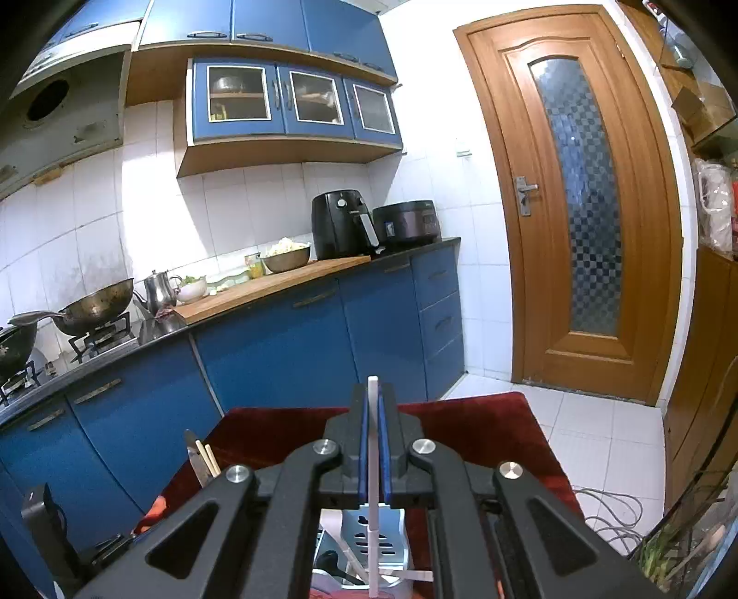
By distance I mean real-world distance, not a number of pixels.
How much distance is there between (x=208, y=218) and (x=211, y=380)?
2.415 ft

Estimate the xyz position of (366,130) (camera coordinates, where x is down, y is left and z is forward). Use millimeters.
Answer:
(-898, 18, 1128)

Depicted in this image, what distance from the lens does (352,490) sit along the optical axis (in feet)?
0.220

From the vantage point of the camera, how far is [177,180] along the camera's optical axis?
2.801ft

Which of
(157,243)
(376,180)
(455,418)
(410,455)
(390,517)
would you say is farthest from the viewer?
(376,180)

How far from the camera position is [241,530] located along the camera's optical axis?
5.0 cm

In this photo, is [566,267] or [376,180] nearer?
[566,267]

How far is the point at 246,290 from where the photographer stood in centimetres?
69.9

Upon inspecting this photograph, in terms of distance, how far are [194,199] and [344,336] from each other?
84.2 cm

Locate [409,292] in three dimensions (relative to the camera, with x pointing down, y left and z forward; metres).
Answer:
(-0.110, -0.161, 1.134)

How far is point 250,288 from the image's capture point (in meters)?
0.733

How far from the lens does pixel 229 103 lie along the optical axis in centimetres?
68.3

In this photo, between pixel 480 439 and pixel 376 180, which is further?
pixel 376 180

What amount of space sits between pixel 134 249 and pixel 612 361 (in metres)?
2.083

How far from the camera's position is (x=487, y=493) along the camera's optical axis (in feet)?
0.198

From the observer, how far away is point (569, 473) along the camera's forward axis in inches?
29.06

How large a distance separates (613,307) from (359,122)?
4.707ft

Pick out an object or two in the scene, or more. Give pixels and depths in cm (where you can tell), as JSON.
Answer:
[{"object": "wooden door", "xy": [581, 208], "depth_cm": 87.5}, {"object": "thin white straw", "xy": [372, 484]}, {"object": "caddy", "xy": [369, 549]}]
